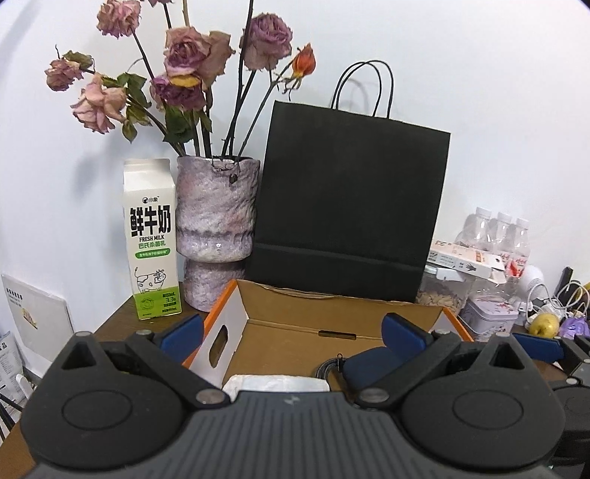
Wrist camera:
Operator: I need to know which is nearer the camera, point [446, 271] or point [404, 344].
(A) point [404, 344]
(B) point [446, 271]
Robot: A
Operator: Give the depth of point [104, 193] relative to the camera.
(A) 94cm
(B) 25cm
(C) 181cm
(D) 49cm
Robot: D
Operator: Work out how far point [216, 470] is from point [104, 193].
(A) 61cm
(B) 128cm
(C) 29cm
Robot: A
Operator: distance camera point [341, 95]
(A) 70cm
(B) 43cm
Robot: B
